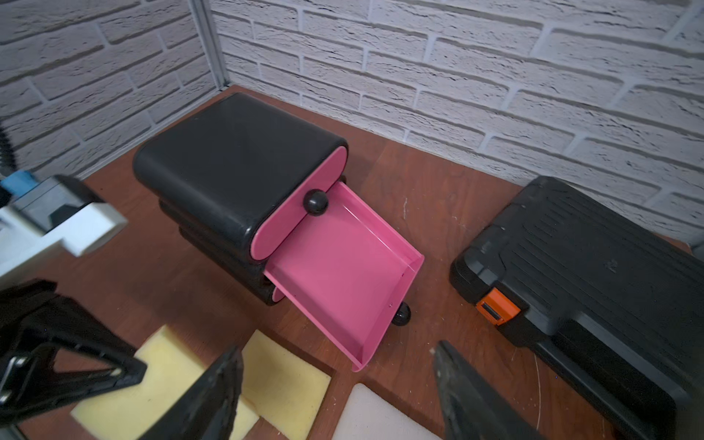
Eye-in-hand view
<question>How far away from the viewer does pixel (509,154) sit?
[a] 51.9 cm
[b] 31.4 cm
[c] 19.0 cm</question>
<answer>a</answer>
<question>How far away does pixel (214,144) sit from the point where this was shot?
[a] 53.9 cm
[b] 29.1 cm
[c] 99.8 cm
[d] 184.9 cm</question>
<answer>b</answer>
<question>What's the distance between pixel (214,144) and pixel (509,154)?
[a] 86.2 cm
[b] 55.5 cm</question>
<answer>b</answer>
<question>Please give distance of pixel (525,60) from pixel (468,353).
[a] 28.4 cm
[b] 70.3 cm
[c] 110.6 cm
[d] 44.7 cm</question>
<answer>d</answer>
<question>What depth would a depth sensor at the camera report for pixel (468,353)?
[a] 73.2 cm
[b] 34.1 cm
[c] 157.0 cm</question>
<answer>b</answer>
